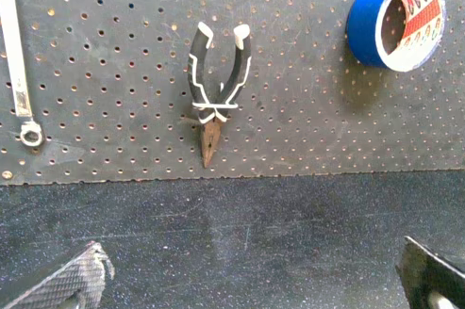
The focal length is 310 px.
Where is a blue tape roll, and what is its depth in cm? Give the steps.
Location: (369, 8)
Edge pixels: (347, 23), (442, 23)
Span in the image = 442 - 347 = 95 px
Real span ~ 9.7 cm
Depth = focal length * real span / span in the image = 310 * 9.7 / 95 = 31.7 cm
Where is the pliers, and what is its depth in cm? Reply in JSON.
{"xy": [211, 108], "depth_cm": 30.9}
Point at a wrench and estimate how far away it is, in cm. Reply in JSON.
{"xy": [31, 135], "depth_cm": 29.3}
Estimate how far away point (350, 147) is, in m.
0.419
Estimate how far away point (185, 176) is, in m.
0.362
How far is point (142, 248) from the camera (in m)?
0.270
